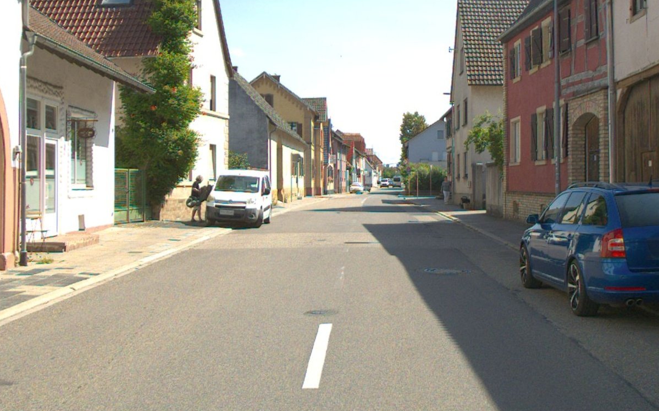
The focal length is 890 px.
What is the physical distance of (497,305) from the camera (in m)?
10.4

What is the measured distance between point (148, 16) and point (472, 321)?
2343 centimetres

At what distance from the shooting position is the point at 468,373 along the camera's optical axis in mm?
6882

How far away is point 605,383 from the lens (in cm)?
655

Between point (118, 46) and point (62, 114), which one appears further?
point (118, 46)

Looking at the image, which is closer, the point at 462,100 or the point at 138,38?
the point at 138,38

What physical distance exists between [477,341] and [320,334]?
5.00 ft

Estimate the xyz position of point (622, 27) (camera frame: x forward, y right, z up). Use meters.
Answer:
(19.27, 6.47, 3.75)

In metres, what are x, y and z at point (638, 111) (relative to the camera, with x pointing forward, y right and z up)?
(19.02, 6.69, 1.95)

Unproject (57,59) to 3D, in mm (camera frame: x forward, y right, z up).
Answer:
(20508, -6269, 3213)

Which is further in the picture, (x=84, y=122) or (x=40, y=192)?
(x=84, y=122)

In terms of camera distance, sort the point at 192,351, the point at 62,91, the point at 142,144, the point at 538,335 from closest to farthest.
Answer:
1. the point at 192,351
2. the point at 538,335
3. the point at 62,91
4. the point at 142,144

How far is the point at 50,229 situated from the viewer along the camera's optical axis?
1800 centimetres

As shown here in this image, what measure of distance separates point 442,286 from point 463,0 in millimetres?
37666

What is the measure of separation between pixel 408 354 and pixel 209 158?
2820 centimetres

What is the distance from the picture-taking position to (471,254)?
1740cm

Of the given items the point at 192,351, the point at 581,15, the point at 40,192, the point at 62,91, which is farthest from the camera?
the point at 581,15

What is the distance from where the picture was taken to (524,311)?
10.1 meters

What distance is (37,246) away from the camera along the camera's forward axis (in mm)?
18424

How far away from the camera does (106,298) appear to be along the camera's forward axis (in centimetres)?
1160

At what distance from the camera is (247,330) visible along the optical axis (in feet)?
29.6

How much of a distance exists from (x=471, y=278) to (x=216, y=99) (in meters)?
24.4

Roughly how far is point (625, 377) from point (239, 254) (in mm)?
11641
